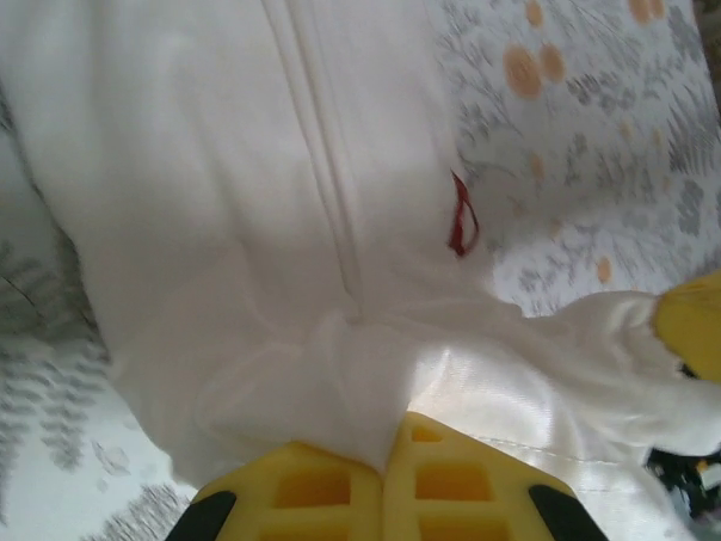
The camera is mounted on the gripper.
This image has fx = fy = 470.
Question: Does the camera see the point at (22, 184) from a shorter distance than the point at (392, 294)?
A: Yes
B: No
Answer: A

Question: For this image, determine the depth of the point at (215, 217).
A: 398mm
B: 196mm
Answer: B

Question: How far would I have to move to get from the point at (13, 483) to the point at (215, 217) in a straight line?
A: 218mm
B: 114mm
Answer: B

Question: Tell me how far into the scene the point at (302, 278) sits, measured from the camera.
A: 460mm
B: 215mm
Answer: B

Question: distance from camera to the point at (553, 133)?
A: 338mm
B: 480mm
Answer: A

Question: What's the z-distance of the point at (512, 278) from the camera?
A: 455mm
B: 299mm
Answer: B

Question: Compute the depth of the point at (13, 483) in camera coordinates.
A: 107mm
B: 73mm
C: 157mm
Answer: C

